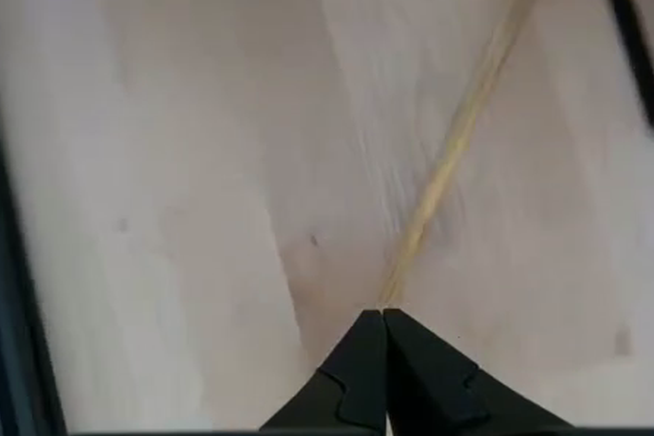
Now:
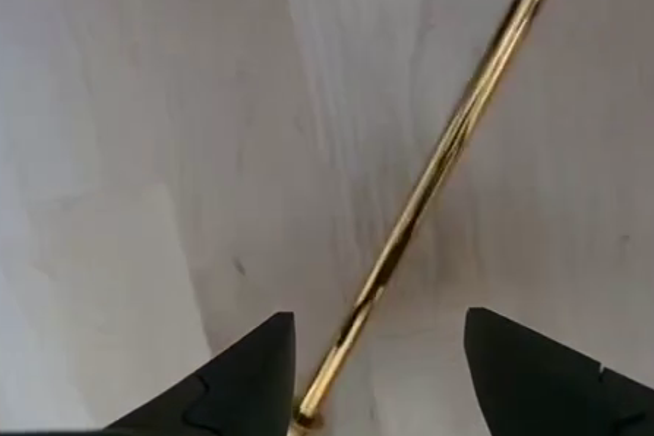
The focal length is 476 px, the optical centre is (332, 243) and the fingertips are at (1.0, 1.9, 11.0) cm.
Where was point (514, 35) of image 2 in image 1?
[483, 95]
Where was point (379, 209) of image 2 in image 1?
[404, 196]
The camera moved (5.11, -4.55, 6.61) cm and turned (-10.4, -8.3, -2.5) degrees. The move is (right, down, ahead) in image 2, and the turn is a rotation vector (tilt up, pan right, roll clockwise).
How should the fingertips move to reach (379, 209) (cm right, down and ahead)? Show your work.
Same point in image 1: (404, 196)
Lens distortion: small
With the camera's turn undone = (404, 196) rotated by (10.4, 8.3, 2.5) degrees = (485, 108)
Shift in x = 485 - 379 = 106 px
Pixels from centre = 485 - 332 = 153 px
Depth = (focal length × move right - pixels from centre × move ahead) / shift = (476 × 5.11 - 153 × 6.61) / 106 = (2432.36 - 1011.33) / 106 = 1421.03 / 106 = 13.4 cm
Right of the camera = (x - centre x) × depth / focal length = (379 - 332) × 13.4 / 476 = 1.3 cm
Down from the camera = (y - centre y) × depth / focal length = (209 - 243) × 13.4 / 476 = -1.0 cm
Offset = (right, down, depth) - fingertips = (1.3, -1.0, 13.4) - (1.0, 1.9, 11.0) = (0.3, -2.9, 2.4) cm
Between the fingers? no
